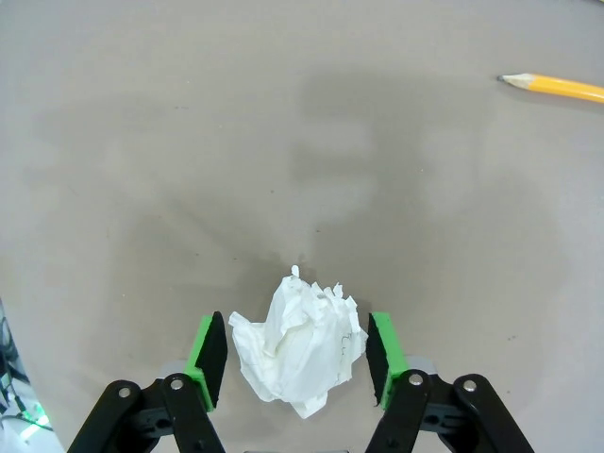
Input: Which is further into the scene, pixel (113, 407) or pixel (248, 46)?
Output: pixel (248, 46)
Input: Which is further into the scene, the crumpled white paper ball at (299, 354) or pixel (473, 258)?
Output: pixel (473, 258)
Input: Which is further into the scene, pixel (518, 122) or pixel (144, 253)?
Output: pixel (144, 253)
